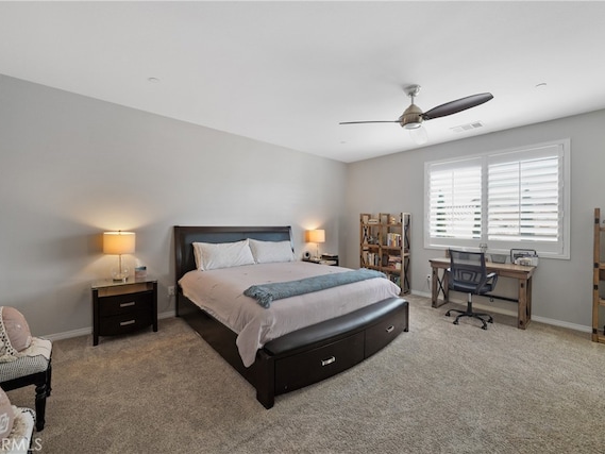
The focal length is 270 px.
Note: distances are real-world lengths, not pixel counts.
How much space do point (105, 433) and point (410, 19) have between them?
341 cm

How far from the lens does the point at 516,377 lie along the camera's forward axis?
2.32m

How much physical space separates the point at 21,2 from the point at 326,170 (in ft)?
15.5

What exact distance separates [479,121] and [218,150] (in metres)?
3.80

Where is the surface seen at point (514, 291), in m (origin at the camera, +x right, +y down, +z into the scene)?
(3.09, 0.94, 3.87)

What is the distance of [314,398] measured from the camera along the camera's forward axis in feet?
6.77

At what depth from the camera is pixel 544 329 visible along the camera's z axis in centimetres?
340

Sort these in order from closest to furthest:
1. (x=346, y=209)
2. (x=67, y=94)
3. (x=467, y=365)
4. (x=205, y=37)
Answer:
(x=205, y=37), (x=467, y=365), (x=67, y=94), (x=346, y=209)

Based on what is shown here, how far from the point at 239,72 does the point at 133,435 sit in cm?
295

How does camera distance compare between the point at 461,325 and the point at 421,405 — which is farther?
the point at 461,325

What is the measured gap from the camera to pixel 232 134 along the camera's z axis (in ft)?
14.5

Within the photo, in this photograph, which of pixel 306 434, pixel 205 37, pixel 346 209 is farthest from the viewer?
pixel 346 209

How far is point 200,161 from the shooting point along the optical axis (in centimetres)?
409

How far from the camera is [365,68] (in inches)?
97.7

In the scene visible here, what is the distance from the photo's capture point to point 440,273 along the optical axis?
4706mm

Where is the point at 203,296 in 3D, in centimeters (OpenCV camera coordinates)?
(-108, 76, 299)

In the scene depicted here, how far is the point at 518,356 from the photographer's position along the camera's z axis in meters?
2.68

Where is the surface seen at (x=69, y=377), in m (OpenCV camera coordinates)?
(-1.96, 1.27, 2.33)

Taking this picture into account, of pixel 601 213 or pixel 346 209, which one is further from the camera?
pixel 346 209

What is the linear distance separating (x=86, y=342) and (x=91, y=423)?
5.00 feet

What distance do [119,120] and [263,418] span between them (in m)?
3.65

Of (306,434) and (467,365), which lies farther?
(467,365)

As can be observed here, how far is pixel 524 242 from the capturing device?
3.79m
